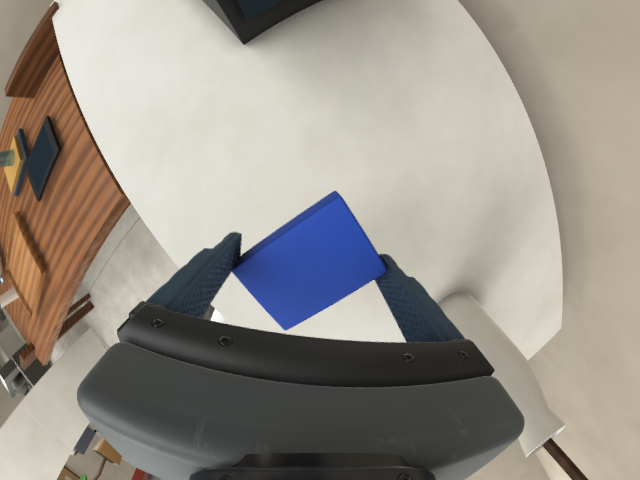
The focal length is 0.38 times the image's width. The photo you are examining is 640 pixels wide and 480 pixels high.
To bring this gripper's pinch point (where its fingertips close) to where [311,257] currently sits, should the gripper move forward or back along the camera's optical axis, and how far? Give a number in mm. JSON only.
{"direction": "back", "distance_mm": 32}

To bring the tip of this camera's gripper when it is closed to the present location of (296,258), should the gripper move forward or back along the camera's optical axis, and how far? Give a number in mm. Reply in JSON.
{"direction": "back", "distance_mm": 32}

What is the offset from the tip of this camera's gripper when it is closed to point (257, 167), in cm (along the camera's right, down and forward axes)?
(-8.8, -12.7, 15.1)

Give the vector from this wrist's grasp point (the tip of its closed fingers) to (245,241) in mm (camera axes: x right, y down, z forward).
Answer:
(-115, -12, 187)

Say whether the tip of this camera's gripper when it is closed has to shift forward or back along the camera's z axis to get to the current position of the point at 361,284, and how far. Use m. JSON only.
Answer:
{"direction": "back", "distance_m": 0.023}

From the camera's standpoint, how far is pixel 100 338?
1.527m

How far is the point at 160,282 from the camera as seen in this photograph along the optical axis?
137.3 centimetres

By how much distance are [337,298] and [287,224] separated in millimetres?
70

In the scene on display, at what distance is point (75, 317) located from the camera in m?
1.194

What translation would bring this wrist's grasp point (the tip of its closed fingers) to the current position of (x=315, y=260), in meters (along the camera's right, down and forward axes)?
(0.006, 0.001, -0.031)

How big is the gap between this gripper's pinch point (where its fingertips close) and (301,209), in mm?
186

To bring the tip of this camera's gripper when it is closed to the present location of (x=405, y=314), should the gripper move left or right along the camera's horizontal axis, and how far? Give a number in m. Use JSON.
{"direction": "right", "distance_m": 0.062}

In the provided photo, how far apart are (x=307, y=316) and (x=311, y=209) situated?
8.6 cm

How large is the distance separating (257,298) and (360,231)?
9.5cm

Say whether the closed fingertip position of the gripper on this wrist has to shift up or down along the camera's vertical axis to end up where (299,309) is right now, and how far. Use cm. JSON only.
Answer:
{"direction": "down", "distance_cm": 4.1}

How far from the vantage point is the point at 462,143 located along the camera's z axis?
354mm

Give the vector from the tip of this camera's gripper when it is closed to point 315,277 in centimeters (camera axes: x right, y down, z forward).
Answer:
(0.5, 1.4, -2.7)

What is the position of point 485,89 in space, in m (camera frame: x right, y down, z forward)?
(0.309, -0.281, 0.320)

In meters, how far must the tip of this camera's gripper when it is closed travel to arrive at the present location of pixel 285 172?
0.200

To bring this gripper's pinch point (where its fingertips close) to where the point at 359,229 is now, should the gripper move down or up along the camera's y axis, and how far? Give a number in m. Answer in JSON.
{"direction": "up", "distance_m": 0.022}
